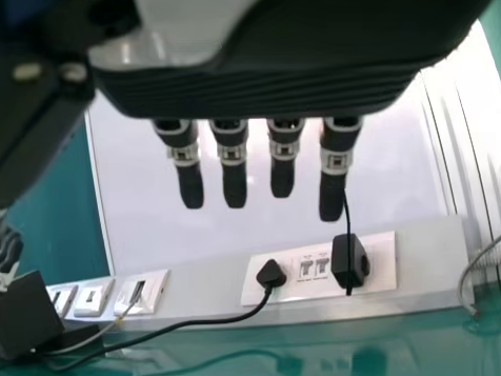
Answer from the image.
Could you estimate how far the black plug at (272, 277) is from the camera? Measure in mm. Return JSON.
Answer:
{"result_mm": 531}
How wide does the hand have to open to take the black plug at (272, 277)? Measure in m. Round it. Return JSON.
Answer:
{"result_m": 0.04}
